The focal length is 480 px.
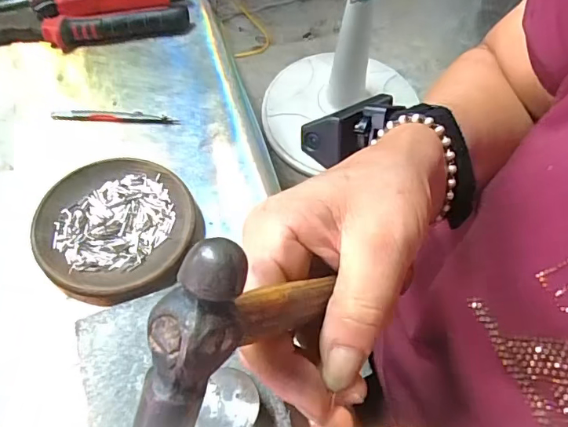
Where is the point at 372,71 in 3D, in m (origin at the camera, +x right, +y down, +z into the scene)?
(0.209, -0.337, 1.129)

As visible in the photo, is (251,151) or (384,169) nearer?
(384,169)

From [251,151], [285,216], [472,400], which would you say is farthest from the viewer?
[251,151]

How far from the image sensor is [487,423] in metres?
0.28

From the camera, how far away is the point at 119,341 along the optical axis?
0.863 ft

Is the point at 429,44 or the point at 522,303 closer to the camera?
the point at 522,303

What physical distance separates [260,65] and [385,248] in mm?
1102

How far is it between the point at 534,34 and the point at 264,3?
3.918 feet

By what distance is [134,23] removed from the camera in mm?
458

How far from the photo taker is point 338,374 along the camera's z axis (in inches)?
6.87

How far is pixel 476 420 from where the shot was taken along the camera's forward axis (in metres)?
0.28

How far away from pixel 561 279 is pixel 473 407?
114 mm

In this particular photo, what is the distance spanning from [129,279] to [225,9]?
1.13 metres

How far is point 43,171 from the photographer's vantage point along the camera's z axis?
38.7cm

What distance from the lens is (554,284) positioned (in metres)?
0.21

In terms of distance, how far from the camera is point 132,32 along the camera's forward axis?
0.46 m

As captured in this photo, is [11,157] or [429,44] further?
[429,44]

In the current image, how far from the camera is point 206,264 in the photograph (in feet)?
0.41

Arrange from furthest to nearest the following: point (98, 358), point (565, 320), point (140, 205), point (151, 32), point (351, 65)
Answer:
1. point (351, 65)
2. point (151, 32)
3. point (140, 205)
4. point (98, 358)
5. point (565, 320)

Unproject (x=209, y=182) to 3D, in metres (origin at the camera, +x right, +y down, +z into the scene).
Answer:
(-0.062, -0.026, 0.393)

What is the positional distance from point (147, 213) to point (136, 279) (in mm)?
54

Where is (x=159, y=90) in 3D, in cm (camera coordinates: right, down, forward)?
(-11.5, -11.3, 43.9)

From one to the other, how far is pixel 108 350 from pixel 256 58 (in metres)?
1.06
